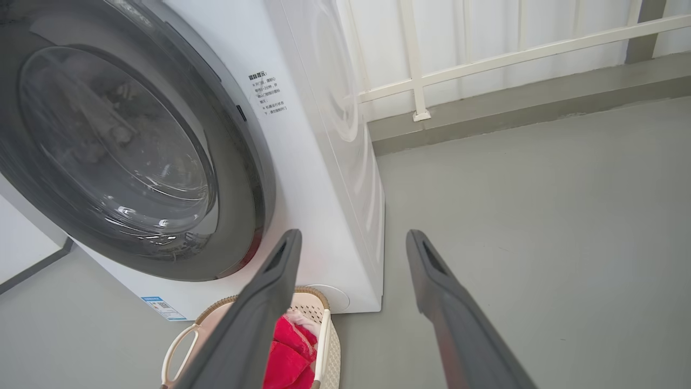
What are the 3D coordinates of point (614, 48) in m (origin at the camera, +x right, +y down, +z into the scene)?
(1.015, -0.537, 0.946)

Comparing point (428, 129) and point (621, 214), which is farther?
point (428, 129)

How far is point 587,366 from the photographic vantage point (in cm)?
35.8

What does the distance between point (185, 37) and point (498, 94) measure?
1.149 m

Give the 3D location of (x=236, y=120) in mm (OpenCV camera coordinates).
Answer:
(-118, -78, 294)

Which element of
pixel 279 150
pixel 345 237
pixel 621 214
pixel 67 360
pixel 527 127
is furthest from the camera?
pixel 527 127

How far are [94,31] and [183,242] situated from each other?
1.027 ft

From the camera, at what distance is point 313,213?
39.8cm

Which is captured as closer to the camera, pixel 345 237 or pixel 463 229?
pixel 345 237

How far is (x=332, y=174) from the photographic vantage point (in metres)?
0.373

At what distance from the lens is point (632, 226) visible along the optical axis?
509 mm

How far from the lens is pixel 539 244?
553mm

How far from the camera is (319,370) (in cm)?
37.2

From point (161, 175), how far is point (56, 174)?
0.165 meters

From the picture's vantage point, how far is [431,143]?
104.1cm

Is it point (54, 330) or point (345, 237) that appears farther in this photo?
point (54, 330)

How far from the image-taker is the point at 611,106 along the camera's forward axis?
2.811ft

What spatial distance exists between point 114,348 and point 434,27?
1.430m

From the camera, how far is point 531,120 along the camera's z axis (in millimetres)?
934

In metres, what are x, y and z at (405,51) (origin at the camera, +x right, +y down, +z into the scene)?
(0.231, -0.530, 1.002)

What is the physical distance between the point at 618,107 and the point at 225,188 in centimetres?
120.3

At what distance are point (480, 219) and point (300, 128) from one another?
1.784 ft

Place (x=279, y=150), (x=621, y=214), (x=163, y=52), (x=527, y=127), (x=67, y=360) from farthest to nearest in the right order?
1. (x=527, y=127)
2. (x=67, y=360)
3. (x=621, y=214)
4. (x=279, y=150)
5. (x=163, y=52)
